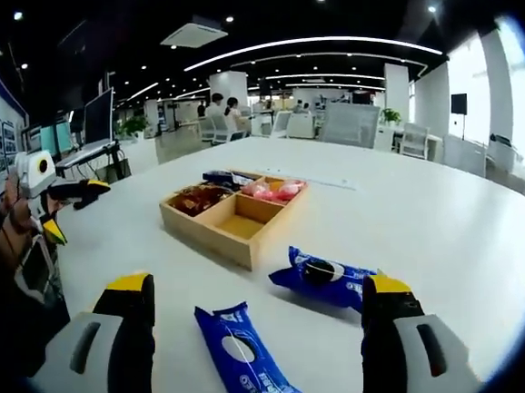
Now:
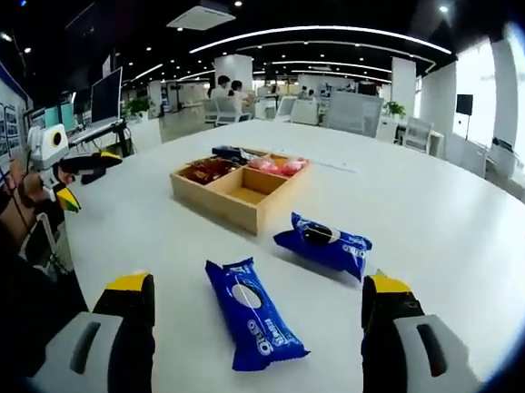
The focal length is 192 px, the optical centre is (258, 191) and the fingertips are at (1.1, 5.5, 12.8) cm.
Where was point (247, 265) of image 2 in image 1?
[240, 311]
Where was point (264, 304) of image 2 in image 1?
[258, 356]
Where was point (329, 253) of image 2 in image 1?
[331, 292]
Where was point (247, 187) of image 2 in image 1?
[241, 214]
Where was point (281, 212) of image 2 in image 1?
[278, 241]
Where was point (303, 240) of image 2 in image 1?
[302, 279]
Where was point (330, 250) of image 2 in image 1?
[332, 289]
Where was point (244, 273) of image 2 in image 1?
[236, 323]
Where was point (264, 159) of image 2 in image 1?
[258, 183]
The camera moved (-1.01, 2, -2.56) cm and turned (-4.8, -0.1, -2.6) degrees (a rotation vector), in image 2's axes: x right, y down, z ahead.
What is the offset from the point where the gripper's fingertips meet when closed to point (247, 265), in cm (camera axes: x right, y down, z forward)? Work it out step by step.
Same point in image 1: (240, 311)
Lens distortion: too large to triangulate
Depth by eye ≈ 17.8 cm
Right of the camera ≈ -1.1 cm
Down from the camera ≈ 7.3 cm
Offset = (right, down, depth) − fingertips = (-1.1, 7.3, 17.8) − (1.1, 5.5, 12.8) = (-2.2, 1.8, 5.0) cm
Is that point where the fingertips would close? no
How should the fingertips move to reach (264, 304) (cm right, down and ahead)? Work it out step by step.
Same point in image 1: (258, 356)
Lens distortion: too large to triangulate
Depth by eye ≈ 13.6 cm
Right of the camera ≈ 0.5 cm
Down from the camera ≈ 9.2 cm
Offset = (right, down, depth) − fingertips = (0.5, 9.2, 13.6) − (1.1, 5.5, 12.8) = (-0.6, 3.7, 0.8) cm
Is that point where the fingertips would close? no
